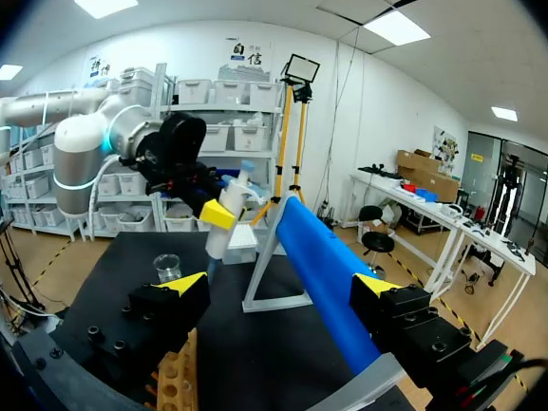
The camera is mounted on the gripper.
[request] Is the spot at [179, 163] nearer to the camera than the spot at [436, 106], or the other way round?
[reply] The spot at [179, 163].
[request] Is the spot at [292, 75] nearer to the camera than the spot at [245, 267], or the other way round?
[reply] The spot at [245, 267].
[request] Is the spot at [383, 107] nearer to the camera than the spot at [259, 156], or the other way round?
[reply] The spot at [259, 156].
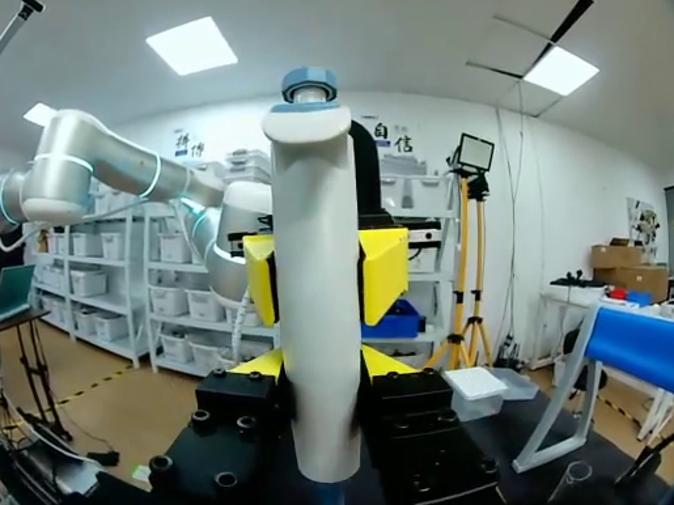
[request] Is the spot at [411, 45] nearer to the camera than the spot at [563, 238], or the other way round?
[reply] The spot at [411, 45].
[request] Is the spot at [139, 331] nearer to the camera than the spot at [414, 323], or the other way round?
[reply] The spot at [414, 323].
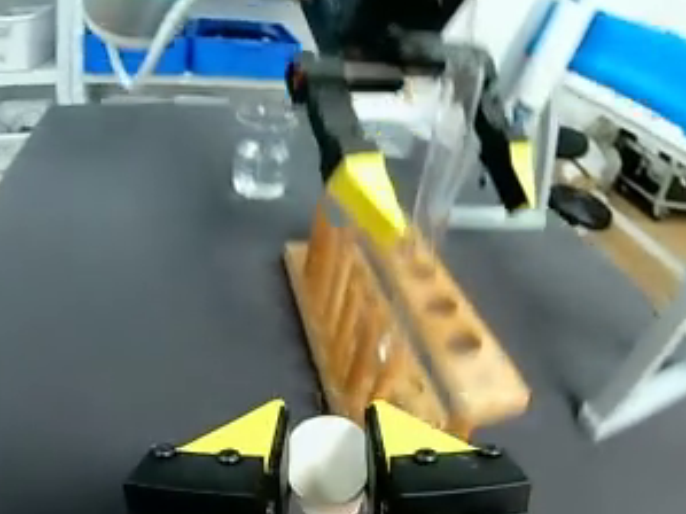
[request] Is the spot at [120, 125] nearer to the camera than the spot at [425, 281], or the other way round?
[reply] The spot at [425, 281].
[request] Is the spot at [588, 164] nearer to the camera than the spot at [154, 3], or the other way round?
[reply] The spot at [154, 3].
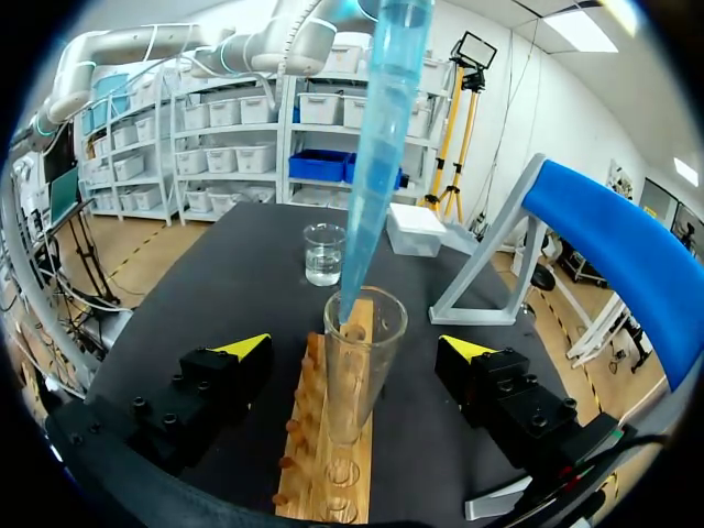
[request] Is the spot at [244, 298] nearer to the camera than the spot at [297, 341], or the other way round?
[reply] The spot at [297, 341].
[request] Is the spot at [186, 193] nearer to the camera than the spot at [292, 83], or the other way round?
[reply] The spot at [292, 83].
